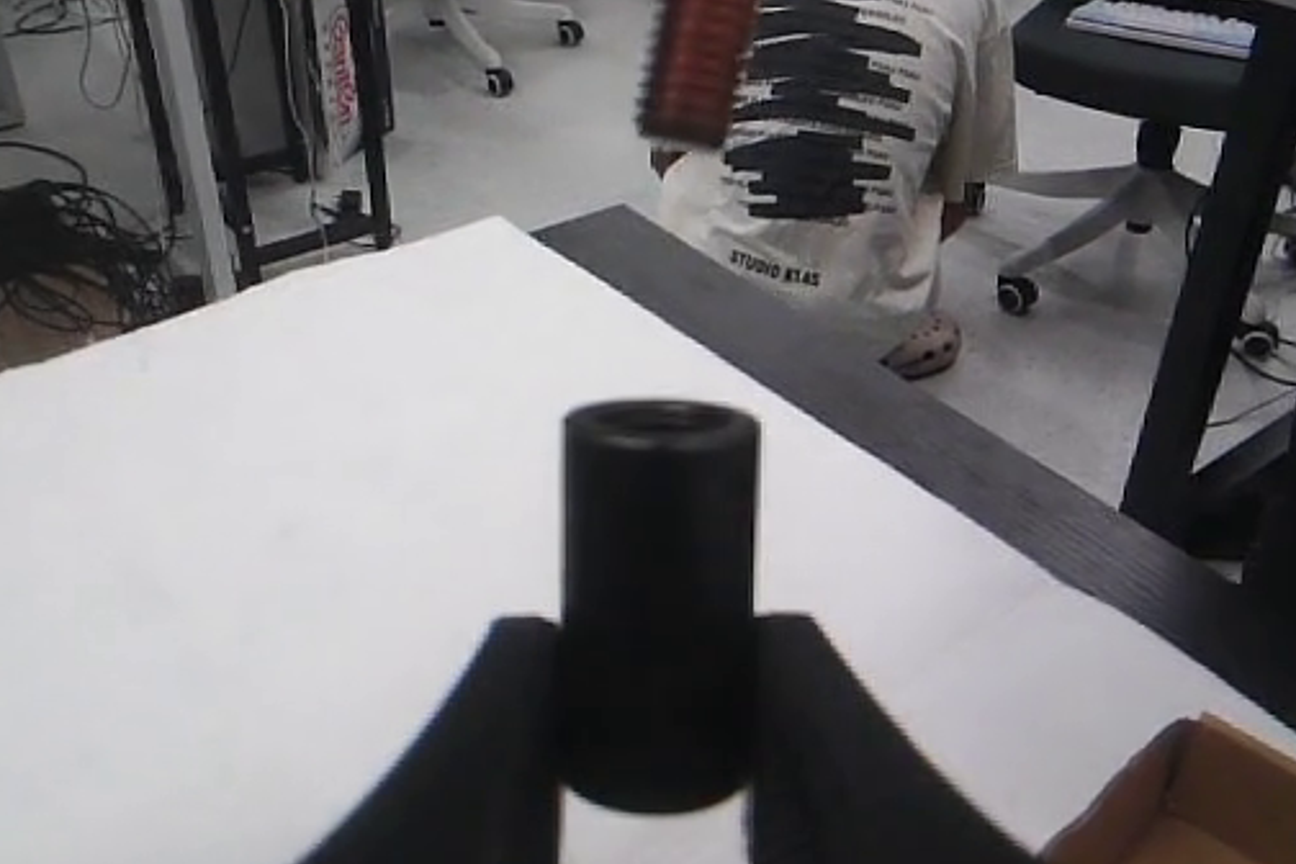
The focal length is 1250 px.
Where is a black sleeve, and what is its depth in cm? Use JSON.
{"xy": [659, 577], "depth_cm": 10.9}
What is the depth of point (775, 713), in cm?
10.0
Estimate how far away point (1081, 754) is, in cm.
44.4
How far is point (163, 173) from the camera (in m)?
2.249
